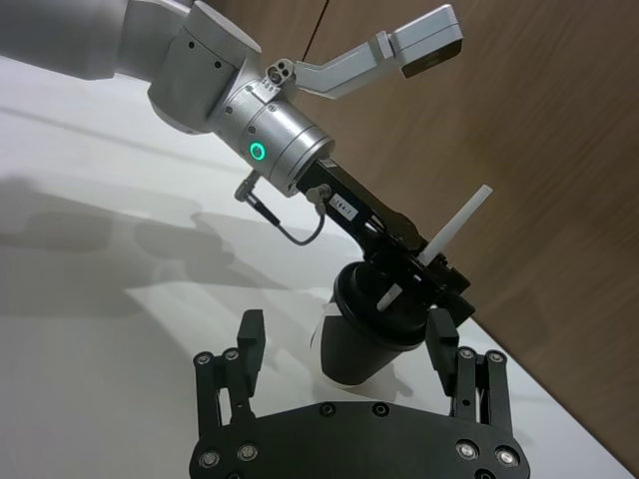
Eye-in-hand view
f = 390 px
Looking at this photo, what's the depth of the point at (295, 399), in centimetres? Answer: 34 cm
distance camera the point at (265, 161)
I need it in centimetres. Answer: 27 cm
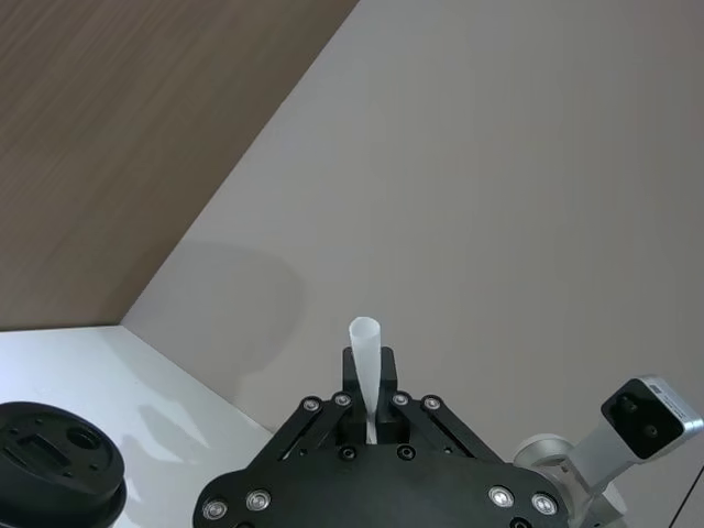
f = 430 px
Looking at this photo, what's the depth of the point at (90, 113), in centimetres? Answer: 42 cm
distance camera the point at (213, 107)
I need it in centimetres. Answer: 61 cm
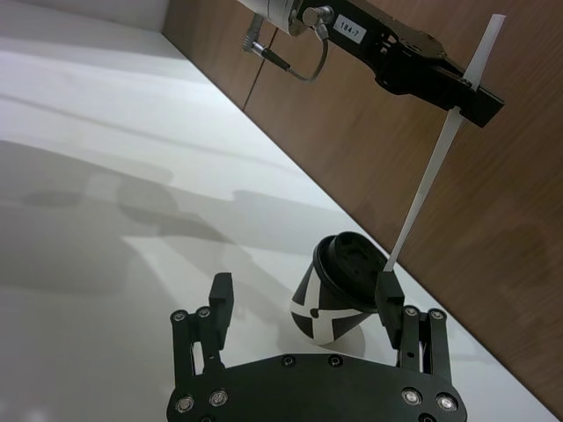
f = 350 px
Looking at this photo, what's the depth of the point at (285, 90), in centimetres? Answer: 65 cm
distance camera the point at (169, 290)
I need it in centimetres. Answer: 35 cm
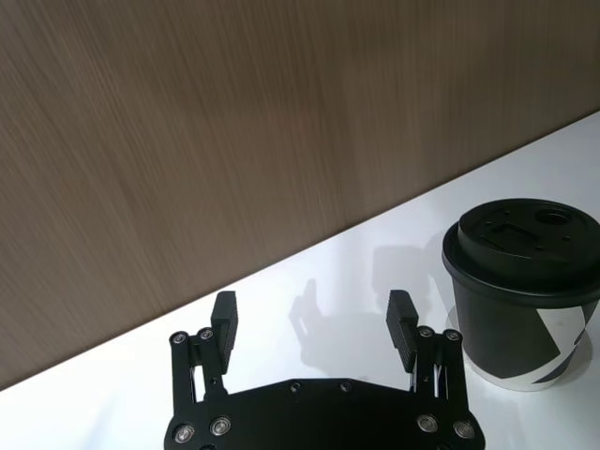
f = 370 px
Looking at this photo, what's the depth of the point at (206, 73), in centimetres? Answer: 32 cm
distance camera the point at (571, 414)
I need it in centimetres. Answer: 22 cm
